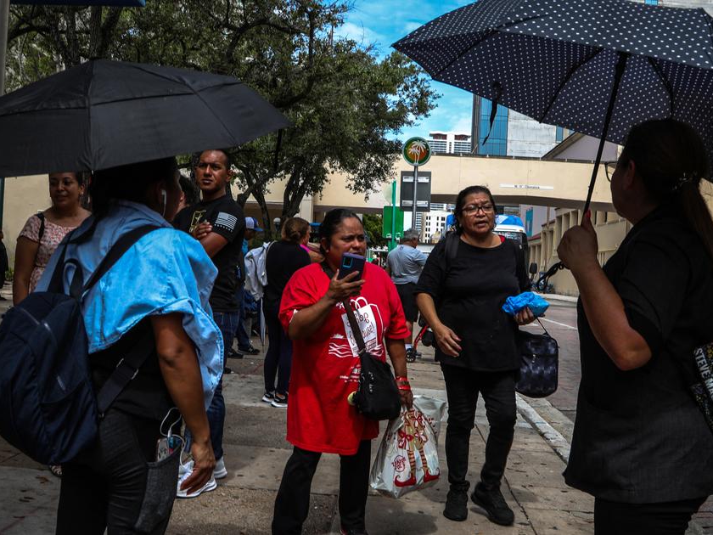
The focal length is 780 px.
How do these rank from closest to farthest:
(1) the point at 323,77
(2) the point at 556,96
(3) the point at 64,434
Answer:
(3) the point at 64,434
(2) the point at 556,96
(1) the point at 323,77

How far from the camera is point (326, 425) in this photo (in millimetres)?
3575

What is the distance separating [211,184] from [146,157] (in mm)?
2600

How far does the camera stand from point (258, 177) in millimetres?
25326

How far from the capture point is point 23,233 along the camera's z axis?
4401 millimetres

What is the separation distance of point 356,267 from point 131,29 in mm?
11972

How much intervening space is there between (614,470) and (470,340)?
2304 millimetres

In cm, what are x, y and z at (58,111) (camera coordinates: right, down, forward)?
(-82, -43, 214)

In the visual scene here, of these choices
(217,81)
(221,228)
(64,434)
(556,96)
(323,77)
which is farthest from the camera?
(323,77)

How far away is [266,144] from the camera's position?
69.2ft

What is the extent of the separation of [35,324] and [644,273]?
1.61m

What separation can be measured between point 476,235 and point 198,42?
10452 mm

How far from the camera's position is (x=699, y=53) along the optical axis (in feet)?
7.45

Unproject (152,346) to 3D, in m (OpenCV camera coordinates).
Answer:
(-0.58, 0.22, 2.22)

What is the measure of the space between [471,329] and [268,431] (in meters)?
2.60

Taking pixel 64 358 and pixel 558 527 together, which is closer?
pixel 64 358

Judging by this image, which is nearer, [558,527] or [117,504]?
[117,504]

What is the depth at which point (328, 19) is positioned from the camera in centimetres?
1326

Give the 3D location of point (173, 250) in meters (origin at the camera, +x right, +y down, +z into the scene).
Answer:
(-0.52, -0.05, 2.22)

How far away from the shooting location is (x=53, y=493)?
449 cm

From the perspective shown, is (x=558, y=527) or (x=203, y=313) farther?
(x=558, y=527)

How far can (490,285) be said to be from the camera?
450 cm

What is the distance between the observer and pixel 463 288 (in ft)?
14.8
